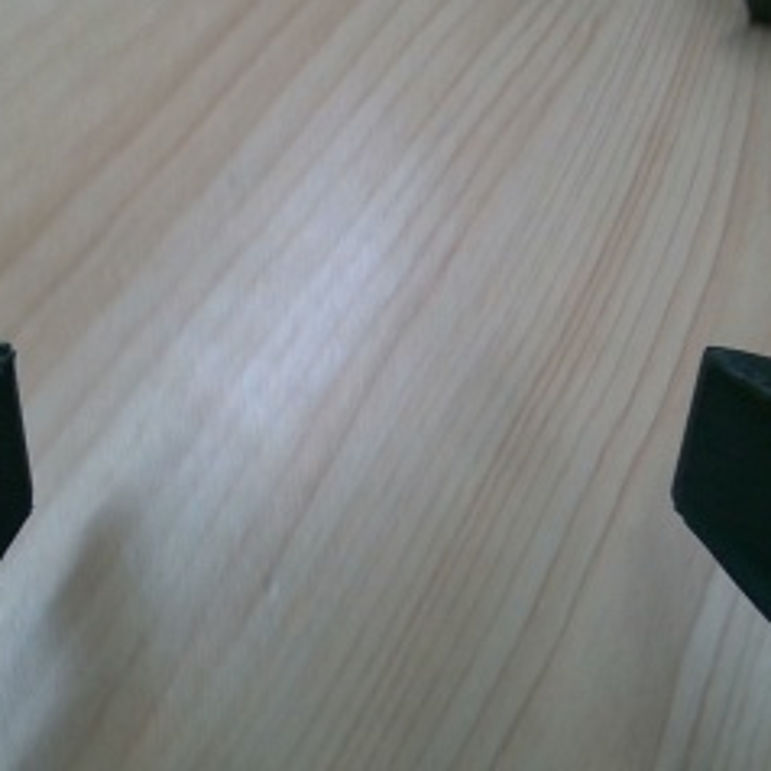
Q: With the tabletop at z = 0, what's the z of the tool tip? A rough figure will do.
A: 2 cm
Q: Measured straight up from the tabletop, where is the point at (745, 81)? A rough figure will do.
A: 0 cm
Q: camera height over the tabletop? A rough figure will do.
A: 12 cm
